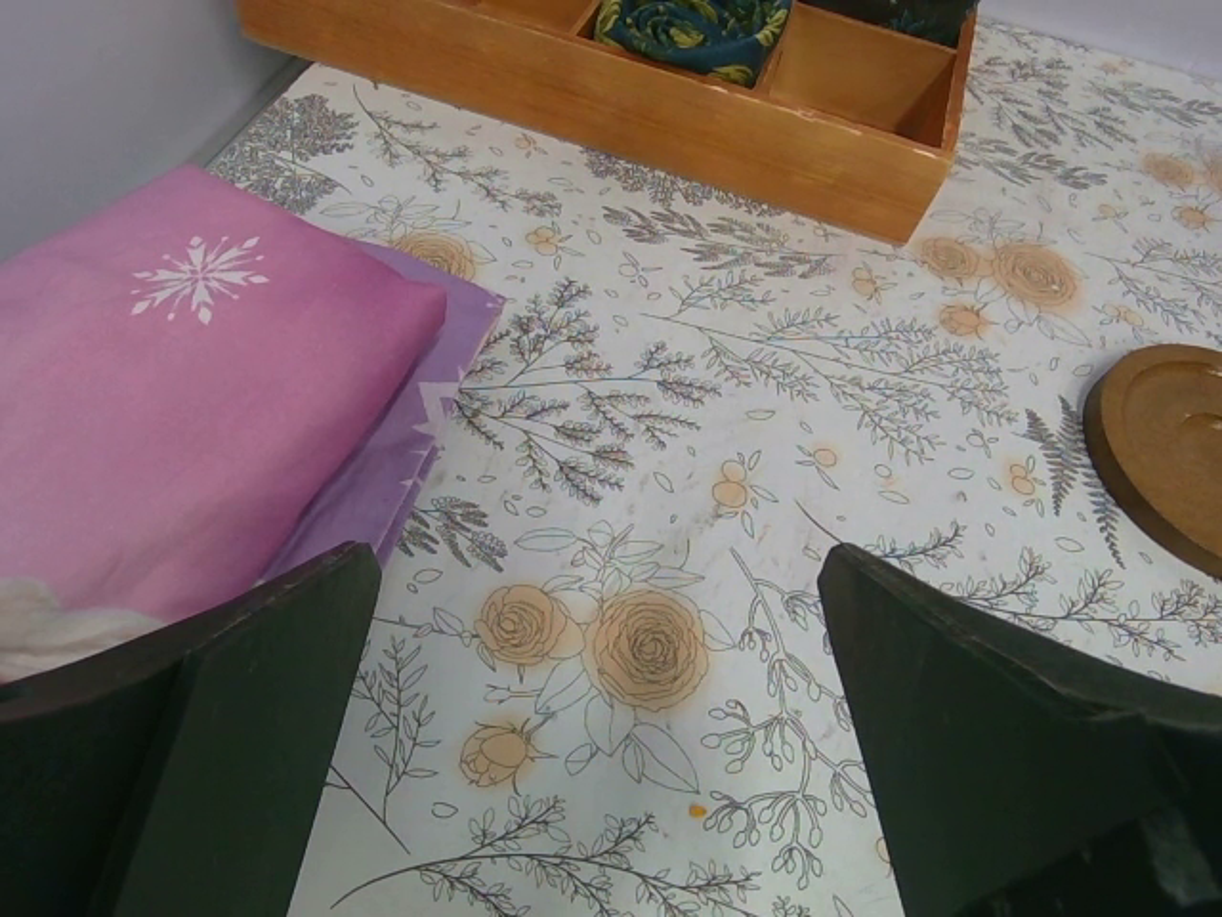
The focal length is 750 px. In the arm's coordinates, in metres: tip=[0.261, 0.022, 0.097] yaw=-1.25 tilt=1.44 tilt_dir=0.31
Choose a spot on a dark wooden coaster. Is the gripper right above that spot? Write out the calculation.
Dark wooden coaster: pixel (1152, 419)
Going straight down, the gripper lands at: (569, 689)
Offset right in the picture ≈ 0.232 m
Offset up in the picture ≈ 0.112 m
Picture right, in the arm's axes = (cos(yaw), sin(yaw)) = (cos(-1.25), sin(-1.25)) = (0.315, -0.949)
Picture up, in the arm's axes = (-sin(yaw), cos(yaw)) = (0.949, 0.315)
Move = offset right × picture right + offset up × picture up = 0.232 × (0.315, -0.949) + 0.112 × (0.949, 0.315) = (0.179, -0.185) m
Goal = tip + move = (0.261, 0.022) + (0.179, -0.185) = (0.440, -0.163) m
Distance to move = √(0.179² + (-0.185)²) = 0.257 m
Lined up (within 0.02 m)? 0.257 ≥ 0.02, so no
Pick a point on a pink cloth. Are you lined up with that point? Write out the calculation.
Pink cloth: pixel (205, 348)
Going straight down, the gripper lands at: (569, 689)
Offset right in the picture ≈ -0.113 m
Offset up in the picture ≈ 0.083 m
Picture right, in the arm's axes = (cos(yaw), sin(yaw)) = (cos(-1.25), sin(-1.25)) = (0.315, -0.949)
Picture up, in the arm's axes = (-sin(yaw), cos(yaw)) = (0.949, 0.315)
Move = offset right × picture right + offset up × picture up = -0.113 × (0.315, -0.949) + 0.083 × (0.949, 0.315) = (0.043, 0.133) m
Goal = tip + move = (0.261, 0.022) + (0.043, 0.133) = (0.304, 0.155) m
Distance to move = √(0.043² + 0.133²) = 0.140 m
Lined up (within 0.02 m)? 0.140 ≥ 0.02, so no
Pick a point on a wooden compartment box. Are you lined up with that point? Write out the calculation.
Wooden compartment box: pixel (842, 138)
Going straight down, the gripper lands at: (569, 689)
Offset right in the picture ≈ 0.106 m
Offset up in the picture ≈ 0.222 m
Picture right, in the arm's axes = (cos(yaw), sin(yaw)) = (cos(-1.25), sin(-1.25)) = (0.315, -0.949)
Picture up, in the arm's axes = (-sin(yaw), cos(yaw)) = (0.949, 0.315)
Move = offset right × picture right + offset up × picture up = 0.106 × (0.315, -0.949) + 0.222 × (0.949, 0.315) = (0.244, -0.031) m
Goal = tip + move = (0.261, 0.022) + (0.244, -0.031) = (0.505, -0.009) m
Distance to move = √(0.244² + (-0.031)²) = 0.246 m
Lined up (within 0.02 m)? 0.246 ≥ 0.02, so no
